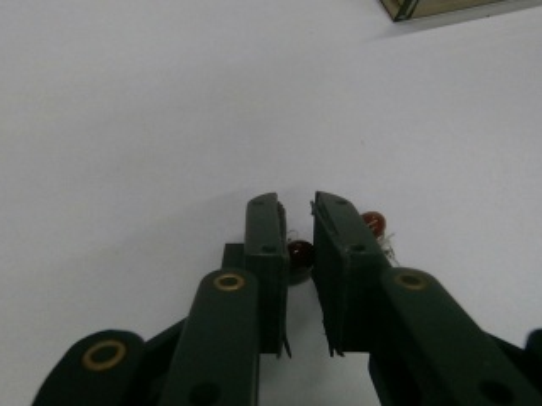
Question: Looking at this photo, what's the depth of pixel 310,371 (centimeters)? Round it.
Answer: Approximately 10 centimeters.

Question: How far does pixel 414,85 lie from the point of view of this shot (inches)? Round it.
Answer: 6 inches from the camera.

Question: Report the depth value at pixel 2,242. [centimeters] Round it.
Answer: Pixel 2,242 sits about 11 centimeters away.

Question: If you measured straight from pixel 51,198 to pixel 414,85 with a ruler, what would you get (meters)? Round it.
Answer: roughly 0.14 meters

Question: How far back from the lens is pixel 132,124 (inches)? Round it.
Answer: Estimated at 5 inches.

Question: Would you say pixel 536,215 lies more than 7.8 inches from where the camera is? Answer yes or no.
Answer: No

